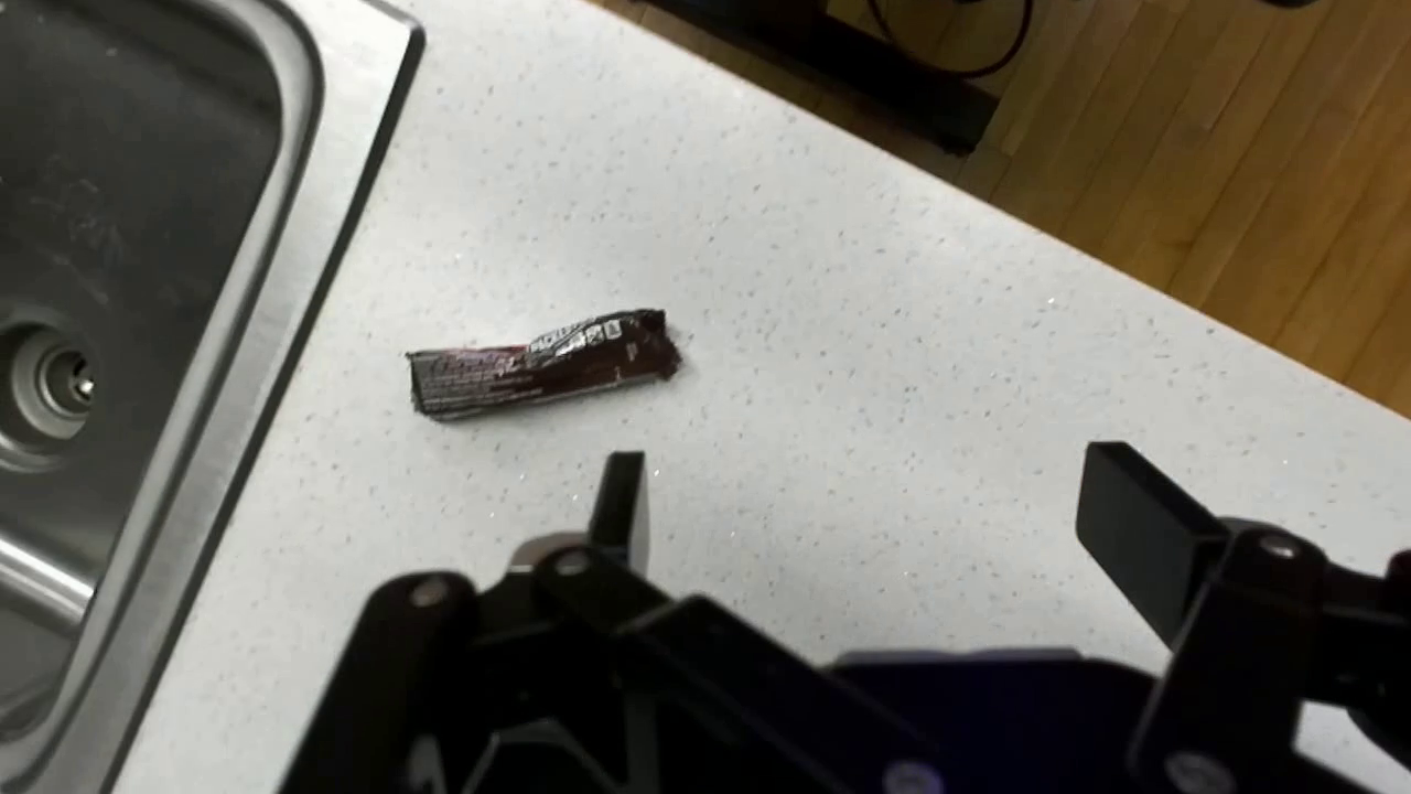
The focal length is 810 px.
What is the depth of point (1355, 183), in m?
1.174
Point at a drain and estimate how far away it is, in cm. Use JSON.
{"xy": [46, 367], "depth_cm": 50.8}
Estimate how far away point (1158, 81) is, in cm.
117.4
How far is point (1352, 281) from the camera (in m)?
1.191
